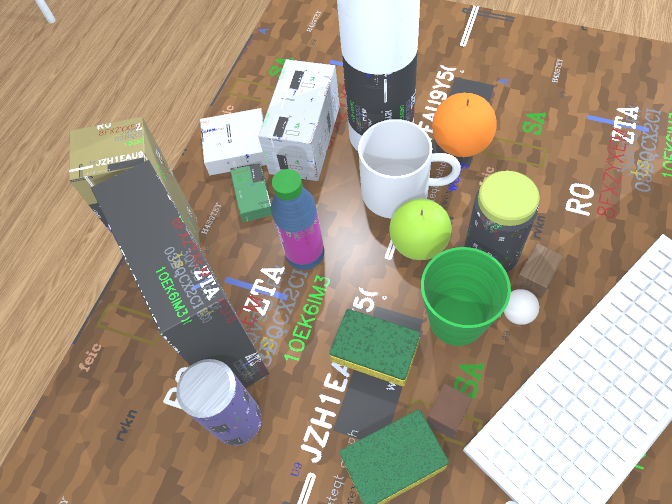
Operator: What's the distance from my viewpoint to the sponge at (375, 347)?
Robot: About 0.655 m from the camera.
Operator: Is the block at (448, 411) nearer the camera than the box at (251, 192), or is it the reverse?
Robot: The block is closer.
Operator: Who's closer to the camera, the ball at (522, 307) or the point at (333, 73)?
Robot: the ball at (522, 307)
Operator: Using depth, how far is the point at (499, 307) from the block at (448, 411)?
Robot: About 0.119 m.
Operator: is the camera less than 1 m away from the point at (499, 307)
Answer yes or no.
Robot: Yes
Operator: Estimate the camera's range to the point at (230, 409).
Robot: The depth is 0.547 m.
